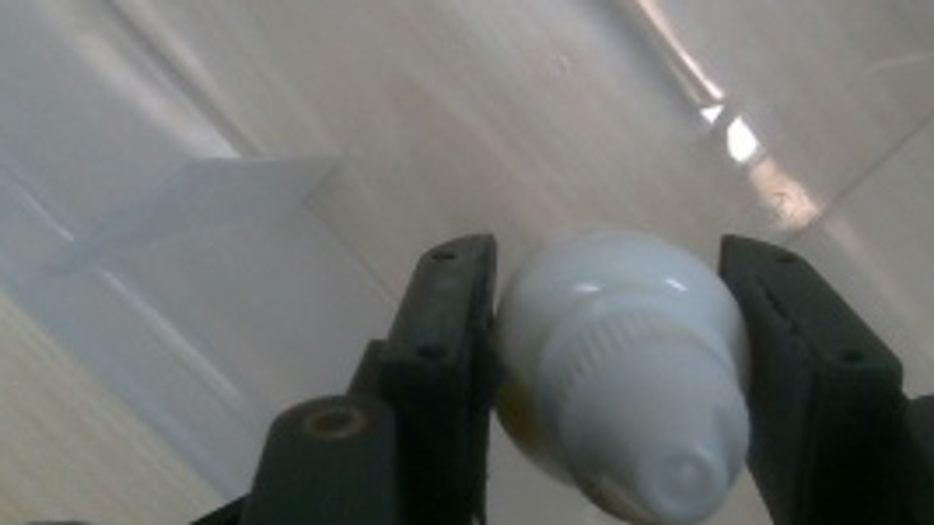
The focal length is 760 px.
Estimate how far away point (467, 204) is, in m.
0.192
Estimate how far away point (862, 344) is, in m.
0.077
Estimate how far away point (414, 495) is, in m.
0.075
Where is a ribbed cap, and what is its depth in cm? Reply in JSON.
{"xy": [627, 372], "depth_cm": 7.4}
